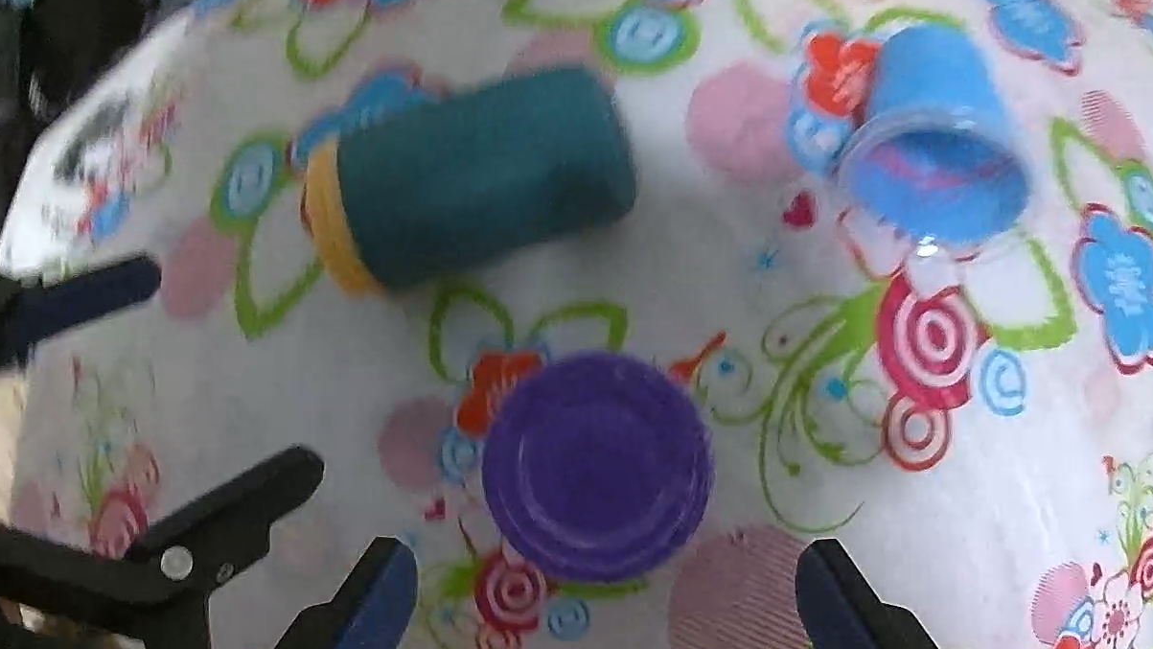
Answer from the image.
The scene depth at the blue cup at pixel column 936, row 162 is 211mm.
The purple plastic cup at pixel column 596, row 456 is roughly 52mm across.
In this image, the depth of the purple plastic cup at pixel column 596, row 456 is roughly 134mm.
